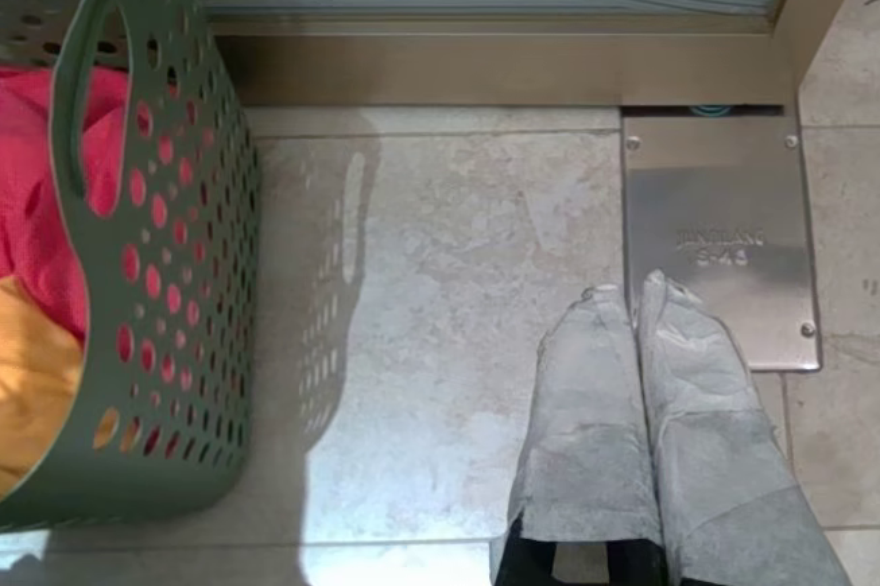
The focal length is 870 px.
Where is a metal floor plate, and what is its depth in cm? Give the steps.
Pixel: (720, 220)
Edges: (623, 241), (811, 238)
Size in pixels = sqrt((811 - 623)^2 + (241 - 238)^2) = 188 px
Actual size ≈ 15.6 cm
Depth = focal length * actual size / size in pixels = 870 * 15.6 / 188 = 72.2 cm
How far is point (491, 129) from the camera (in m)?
0.745
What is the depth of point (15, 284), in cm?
54.6
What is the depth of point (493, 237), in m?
0.720
